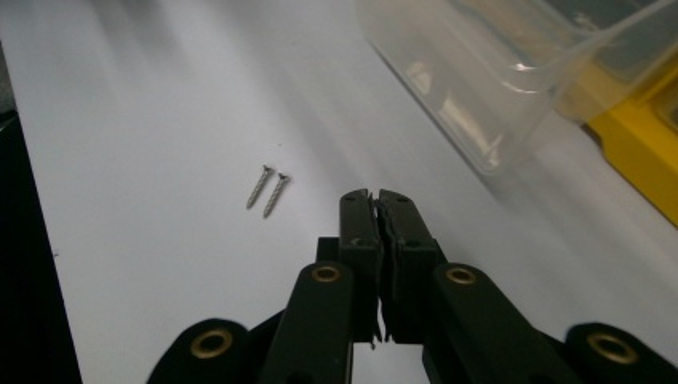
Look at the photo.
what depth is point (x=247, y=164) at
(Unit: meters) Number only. 0.192
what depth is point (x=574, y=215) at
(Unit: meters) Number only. 0.166
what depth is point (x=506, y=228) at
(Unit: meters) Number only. 0.167
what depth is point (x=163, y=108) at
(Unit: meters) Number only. 0.212
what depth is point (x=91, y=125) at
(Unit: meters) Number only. 0.212
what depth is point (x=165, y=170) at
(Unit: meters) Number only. 0.195
